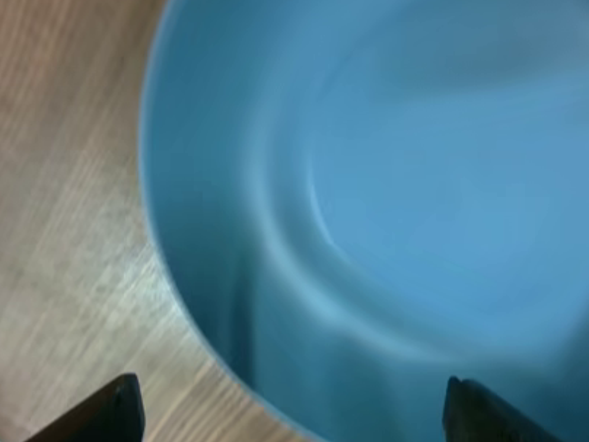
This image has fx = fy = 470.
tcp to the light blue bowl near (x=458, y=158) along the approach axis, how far Approximately 3.6 in
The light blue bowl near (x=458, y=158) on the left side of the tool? No
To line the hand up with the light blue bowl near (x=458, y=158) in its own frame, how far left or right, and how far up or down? Right 2.1 in, up 0.9 in
